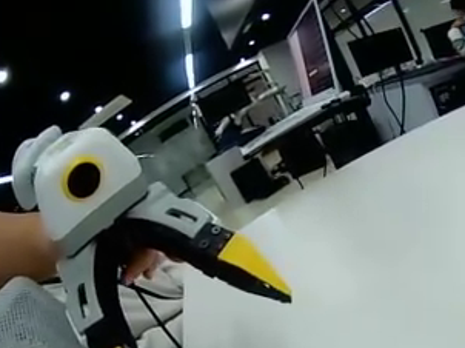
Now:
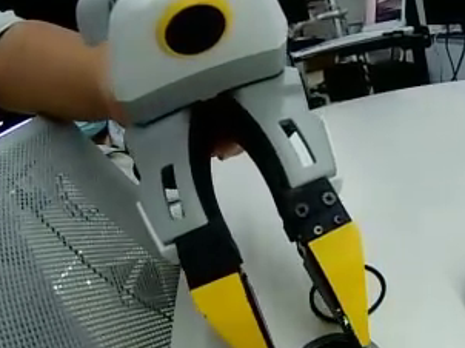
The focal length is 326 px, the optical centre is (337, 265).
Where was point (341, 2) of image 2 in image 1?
[277, 77]
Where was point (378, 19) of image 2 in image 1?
[313, 90]
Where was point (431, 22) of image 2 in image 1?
[366, 73]
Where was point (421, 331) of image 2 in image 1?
out of view
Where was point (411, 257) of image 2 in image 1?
out of view
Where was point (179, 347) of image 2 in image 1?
out of view
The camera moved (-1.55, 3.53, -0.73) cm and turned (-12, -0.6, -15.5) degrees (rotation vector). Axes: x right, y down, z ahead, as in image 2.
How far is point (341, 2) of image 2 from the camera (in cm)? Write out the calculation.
Match in image 1: (277, 77)
Lens distortion: too large to triangulate
Depth by eye ≈ 373.2 cm
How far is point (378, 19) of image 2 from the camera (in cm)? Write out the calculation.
Match in image 1: (313, 90)
Lens distortion: too large to triangulate
Depth by eye ≈ 64.7 cm
